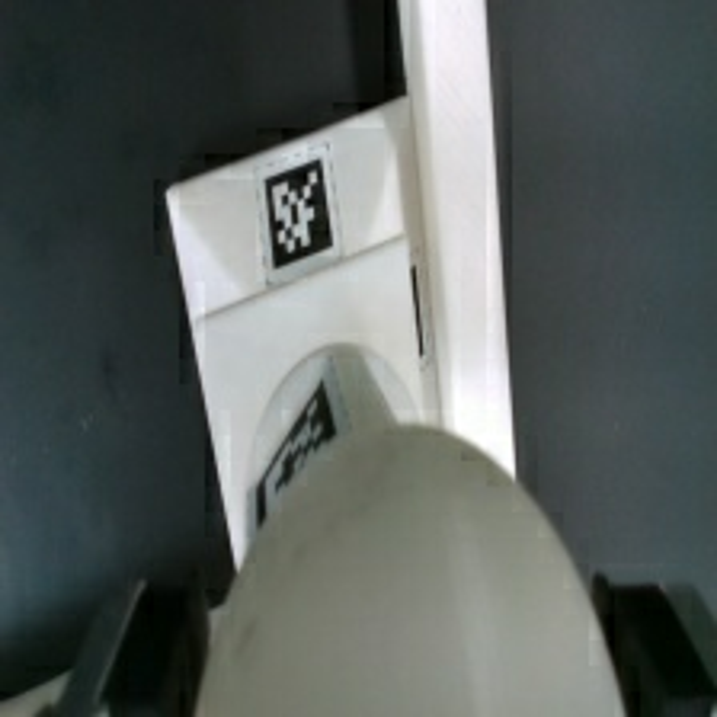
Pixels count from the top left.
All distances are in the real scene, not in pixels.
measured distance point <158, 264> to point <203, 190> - 1.1 inches
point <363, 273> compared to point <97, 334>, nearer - point <363, 273>
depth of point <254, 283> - 6.5 inches
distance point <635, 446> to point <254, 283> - 6.7 inches
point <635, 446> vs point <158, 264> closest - point <158, 264>
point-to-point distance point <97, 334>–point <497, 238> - 5.6 inches
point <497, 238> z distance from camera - 6.6 inches
